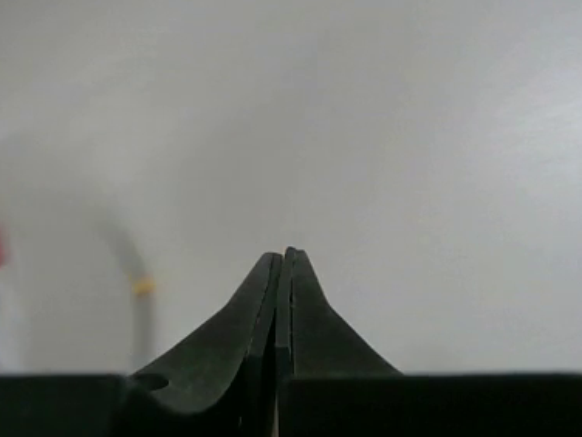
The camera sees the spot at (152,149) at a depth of 35 cm.
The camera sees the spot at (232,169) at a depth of 32 cm.
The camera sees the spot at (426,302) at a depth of 27 cm.
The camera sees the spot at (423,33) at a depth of 28 cm.
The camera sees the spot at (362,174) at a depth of 29 cm.
